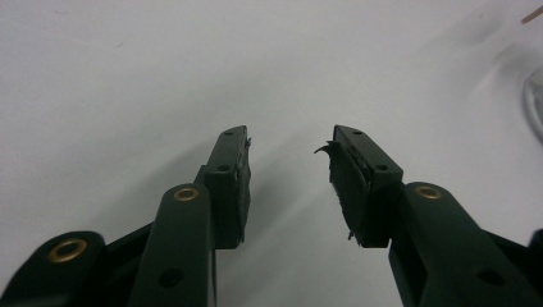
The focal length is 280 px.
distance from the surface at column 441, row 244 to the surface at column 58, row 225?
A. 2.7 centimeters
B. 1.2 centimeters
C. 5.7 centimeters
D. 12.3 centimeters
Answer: D
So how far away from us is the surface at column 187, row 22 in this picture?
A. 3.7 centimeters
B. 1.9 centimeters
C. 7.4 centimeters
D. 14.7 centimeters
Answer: D
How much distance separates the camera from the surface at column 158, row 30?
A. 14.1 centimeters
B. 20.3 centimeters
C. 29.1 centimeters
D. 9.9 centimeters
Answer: A
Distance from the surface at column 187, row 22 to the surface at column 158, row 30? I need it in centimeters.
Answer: 1.6 centimeters.
